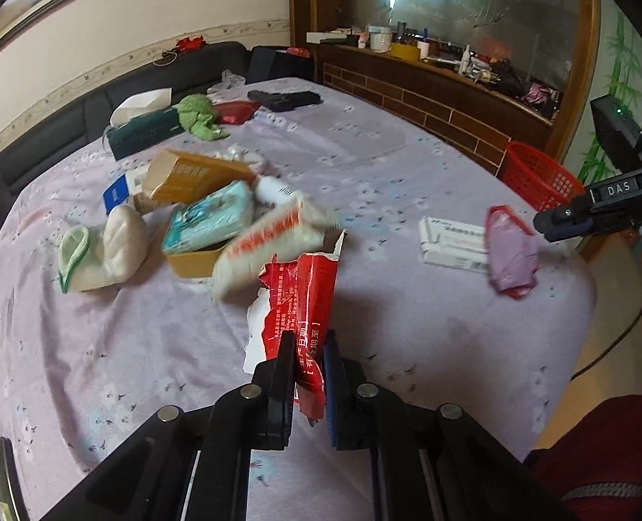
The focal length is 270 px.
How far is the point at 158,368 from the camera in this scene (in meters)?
0.158

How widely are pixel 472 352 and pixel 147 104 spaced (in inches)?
23.66

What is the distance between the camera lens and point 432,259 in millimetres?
231

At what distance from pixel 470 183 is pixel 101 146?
0.728 m

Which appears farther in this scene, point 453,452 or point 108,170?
point 108,170

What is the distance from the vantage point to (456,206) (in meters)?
0.289

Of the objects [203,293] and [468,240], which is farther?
[468,240]

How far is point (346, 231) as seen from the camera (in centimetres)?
25.2

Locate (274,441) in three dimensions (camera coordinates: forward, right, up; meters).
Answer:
(0.063, -0.013, -0.051)

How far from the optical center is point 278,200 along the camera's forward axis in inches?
9.62

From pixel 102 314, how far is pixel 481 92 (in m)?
0.927

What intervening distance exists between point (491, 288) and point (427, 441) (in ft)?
0.664

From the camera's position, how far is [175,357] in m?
0.165

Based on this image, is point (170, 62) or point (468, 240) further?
point (170, 62)

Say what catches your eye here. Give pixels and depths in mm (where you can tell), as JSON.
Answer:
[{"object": "sofa", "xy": [91, 104]}, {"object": "table", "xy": [398, 161], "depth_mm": 346}, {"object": "tissue box", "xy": [144, 130], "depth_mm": 364}, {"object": "sock", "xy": [100, 249], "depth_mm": 175}, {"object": "crumpled cloth", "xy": [199, 117], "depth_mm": 389}, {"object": "torn red wrapper", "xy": [302, 301], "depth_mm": 111}]

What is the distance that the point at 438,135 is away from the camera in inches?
30.40

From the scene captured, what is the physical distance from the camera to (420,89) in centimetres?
71.8

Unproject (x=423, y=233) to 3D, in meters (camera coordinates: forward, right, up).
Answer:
(0.241, 0.097, 0.026)
